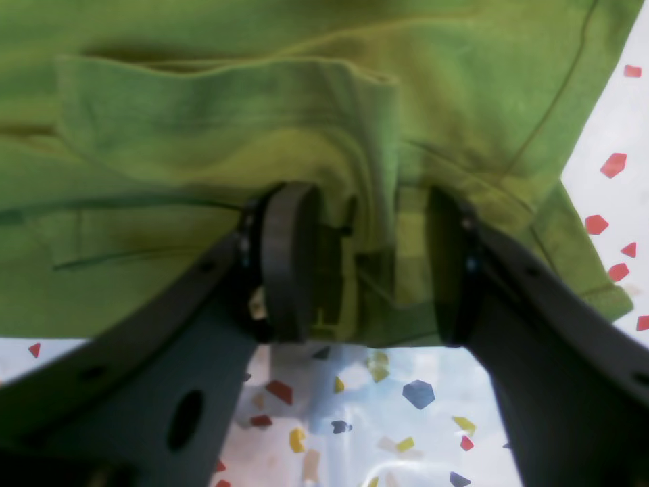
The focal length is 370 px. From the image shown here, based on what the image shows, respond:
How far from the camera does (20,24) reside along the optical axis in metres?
0.14

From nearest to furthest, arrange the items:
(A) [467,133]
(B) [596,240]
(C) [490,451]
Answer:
(A) [467,133] → (B) [596,240] → (C) [490,451]

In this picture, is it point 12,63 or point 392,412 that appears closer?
point 12,63

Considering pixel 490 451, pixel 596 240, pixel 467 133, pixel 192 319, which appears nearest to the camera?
pixel 192 319

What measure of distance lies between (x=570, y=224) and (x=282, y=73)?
12.0 cm

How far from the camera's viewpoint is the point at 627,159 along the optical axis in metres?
0.14

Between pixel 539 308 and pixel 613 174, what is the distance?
0.388ft

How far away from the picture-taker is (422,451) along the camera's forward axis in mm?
173

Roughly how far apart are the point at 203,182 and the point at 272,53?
5.2 centimetres

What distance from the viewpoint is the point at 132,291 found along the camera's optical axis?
6.10 inches

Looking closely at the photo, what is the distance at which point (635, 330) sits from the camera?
15.0 centimetres

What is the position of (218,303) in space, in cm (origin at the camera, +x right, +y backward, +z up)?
(-2.2, -8.2, -1.3)

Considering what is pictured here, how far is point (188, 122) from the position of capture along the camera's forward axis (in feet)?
0.44

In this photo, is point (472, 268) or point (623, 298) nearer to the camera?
point (472, 268)

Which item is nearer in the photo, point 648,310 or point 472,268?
point 472,268

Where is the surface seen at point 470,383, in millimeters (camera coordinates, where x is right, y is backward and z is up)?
(68, -165, -65)

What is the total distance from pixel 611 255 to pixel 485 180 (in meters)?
0.07

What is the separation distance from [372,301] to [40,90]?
5.60 inches

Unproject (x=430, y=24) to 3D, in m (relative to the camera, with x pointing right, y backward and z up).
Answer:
(0.036, -0.122, 0.075)

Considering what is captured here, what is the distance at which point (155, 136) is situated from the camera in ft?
0.45

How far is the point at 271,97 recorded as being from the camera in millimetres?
129

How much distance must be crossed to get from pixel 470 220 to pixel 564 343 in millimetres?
38

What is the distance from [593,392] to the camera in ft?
0.17
